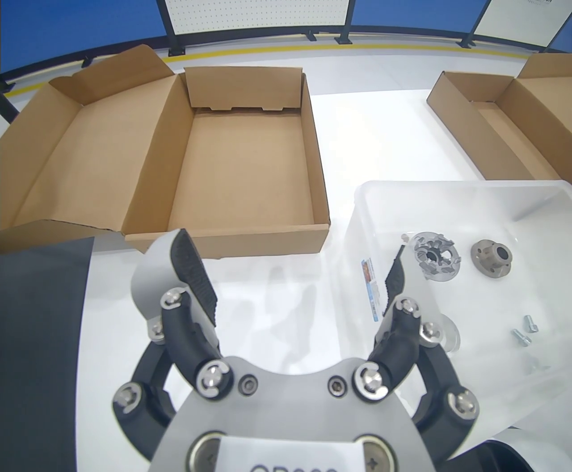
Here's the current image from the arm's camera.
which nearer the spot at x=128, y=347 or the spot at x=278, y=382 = The spot at x=278, y=382
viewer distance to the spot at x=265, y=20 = 135 centimeters
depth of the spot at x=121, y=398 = 7 centimeters
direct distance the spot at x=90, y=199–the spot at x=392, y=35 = 240 centimeters
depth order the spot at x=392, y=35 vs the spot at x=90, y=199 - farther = The spot at x=392, y=35
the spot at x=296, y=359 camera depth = 23 centimeters
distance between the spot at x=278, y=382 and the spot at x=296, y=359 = 20 centimeters
